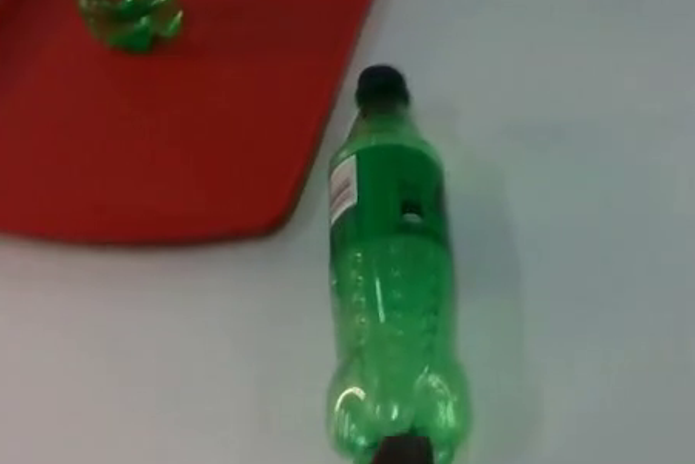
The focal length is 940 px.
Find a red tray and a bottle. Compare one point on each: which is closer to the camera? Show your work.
Red tray: pixel (184, 144), depth ≈ 55.3 cm
Bottle: pixel (399, 383), depth ≈ 39.1 cm
Compare the depths: 39.1 < 55.3
Closer to the camera: bottle
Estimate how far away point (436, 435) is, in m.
0.394
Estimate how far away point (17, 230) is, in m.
0.506
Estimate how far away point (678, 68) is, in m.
0.571
